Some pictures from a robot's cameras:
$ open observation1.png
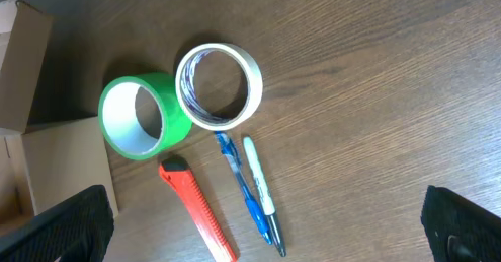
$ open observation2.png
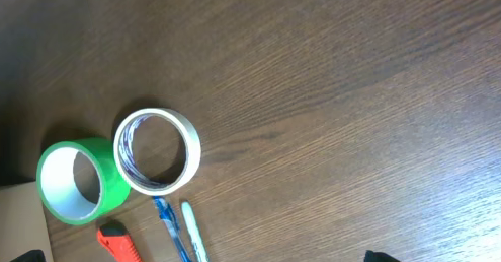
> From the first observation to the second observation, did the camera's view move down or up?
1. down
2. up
2
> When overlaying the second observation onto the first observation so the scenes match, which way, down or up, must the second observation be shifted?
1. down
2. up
2
